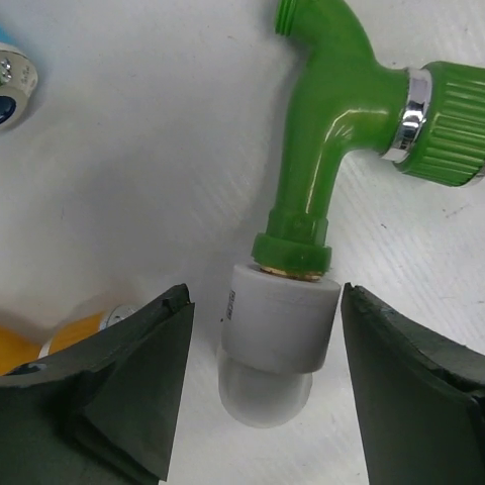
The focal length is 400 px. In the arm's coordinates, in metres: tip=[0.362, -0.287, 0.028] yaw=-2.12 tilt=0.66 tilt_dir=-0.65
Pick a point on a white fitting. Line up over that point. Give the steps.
White fitting: pixel (277, 328)
Where the gripper would land: (267, 294)
Error right in the image: about 0.001 m
Error up in the image: about -0.002 m
Image right, in the arm's axes = (cos(yaw), sin(yaw)) = (cos(-2.12), sin(-2.12)) = (-0.522, -0.853)
Image up, in the arm's axes = (-sin(yaw), cos(yaw)) = (0.853, -0.522)
Move = error right * image right + error up * image up = 0.001 * (-0.522, -0.853) + (-0.002) * (0.853, -0.522) = (-0.002, 0.000) m
Goal = tip + move = (0.362, -0.287) + (-0.002, 0.000) = (0.360, -0.287) m
Distance to move = sqrt((-0.002)^2 + 0.000^2) = 0.002 m
Lined up before the move (within 0.02 m)? 0.002 < 0.02, so yes
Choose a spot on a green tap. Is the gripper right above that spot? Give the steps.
Green tap: pixel (442, 120)
Where the gripper would land: (267, 294)
Error right in the image: about 0.052 m
Error up in the image: about 0.061 m
Image right, in the arm's axes = (cos(yaw), sin(yaw)) = (cos(-2.12), sin(-2.12)) = (-0.522, -0.853)
Image up, in the arm's axes = (-sin(yaw), cos(yaw)) = (0.853, -0.522)
Move = error right * image right + error up * image up = 0.052 * (-0.522, -0.853) + 0.061 * (0.853, -0.522) = (0.025, -0.076) m
Goal = tip + move = (0.362, -0.287) + (0.025, -0.076) = (0.387, -0.363) m
Distance to move = sqrt(0.025^2 + (-0.076)^2) = 0.080 m
Lined up (within 0.02 m)? 0.080 >= 0.02, so no
